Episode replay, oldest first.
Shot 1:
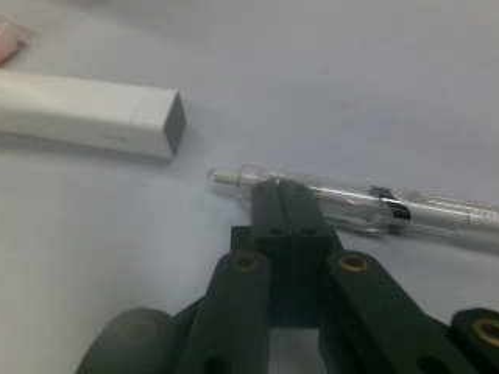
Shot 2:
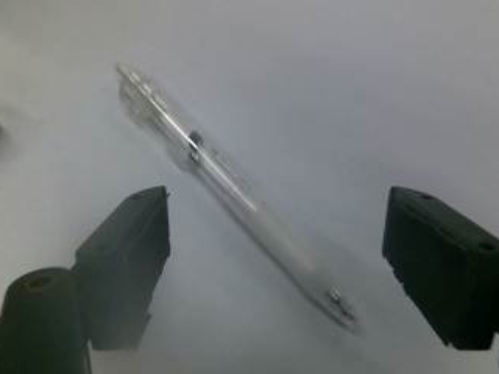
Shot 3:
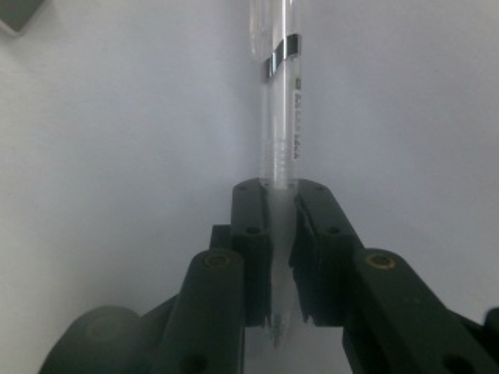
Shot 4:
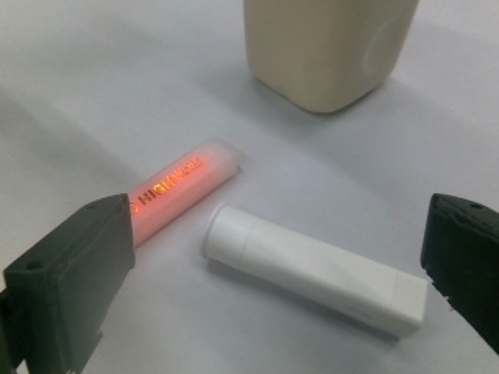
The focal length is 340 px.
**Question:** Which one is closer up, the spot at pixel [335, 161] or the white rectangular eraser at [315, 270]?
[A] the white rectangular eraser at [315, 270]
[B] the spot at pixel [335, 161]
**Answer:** [A] the white rectangular eraser at [315, 270]

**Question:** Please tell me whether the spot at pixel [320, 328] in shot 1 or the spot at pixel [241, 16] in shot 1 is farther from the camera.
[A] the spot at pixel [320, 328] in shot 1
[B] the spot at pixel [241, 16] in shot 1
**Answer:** [B] the spot at pixel [241, 16] in shot 1

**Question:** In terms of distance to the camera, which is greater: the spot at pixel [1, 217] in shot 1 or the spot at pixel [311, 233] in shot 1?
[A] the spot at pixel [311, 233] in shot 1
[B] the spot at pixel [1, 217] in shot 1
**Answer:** [B] the spot at pixel [1, 217] in shot 1

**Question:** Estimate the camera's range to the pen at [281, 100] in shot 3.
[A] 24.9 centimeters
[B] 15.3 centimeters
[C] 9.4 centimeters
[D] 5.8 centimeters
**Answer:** [C] 9.4 centimeters

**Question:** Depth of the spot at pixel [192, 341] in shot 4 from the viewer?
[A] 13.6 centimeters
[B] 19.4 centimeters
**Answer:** [A] 13.6 centimeters

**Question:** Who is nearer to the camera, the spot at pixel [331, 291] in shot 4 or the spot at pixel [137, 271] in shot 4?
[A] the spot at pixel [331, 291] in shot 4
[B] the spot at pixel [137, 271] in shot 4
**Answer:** [A] the spot at pixel [331, 291] in shot 4

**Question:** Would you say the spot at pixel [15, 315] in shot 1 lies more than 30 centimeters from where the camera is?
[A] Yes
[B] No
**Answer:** [B] No

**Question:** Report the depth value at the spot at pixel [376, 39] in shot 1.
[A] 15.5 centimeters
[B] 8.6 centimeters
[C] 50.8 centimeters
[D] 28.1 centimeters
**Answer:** [A] 15.5 centimeters

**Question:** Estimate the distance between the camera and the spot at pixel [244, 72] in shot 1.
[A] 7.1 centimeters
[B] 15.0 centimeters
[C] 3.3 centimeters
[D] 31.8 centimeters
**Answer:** [B] 15.0 centimeters

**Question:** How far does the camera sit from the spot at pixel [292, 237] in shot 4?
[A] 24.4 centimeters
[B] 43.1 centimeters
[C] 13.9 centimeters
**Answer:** [C] 13.9 centimeters

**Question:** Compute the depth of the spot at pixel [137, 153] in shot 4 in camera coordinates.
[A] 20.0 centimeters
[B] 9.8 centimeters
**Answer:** [A] 20.0 centimeters

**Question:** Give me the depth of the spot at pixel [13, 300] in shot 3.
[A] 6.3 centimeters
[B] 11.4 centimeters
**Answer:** [B] 11.4 centimeters

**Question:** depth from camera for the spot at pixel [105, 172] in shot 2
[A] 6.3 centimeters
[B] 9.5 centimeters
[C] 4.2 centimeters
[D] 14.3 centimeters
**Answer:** [D] 14.3 centimeters

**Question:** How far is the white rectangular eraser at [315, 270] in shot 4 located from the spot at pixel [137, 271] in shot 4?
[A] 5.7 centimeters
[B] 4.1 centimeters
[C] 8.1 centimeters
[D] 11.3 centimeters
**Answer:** [C] 8.1 centimeters

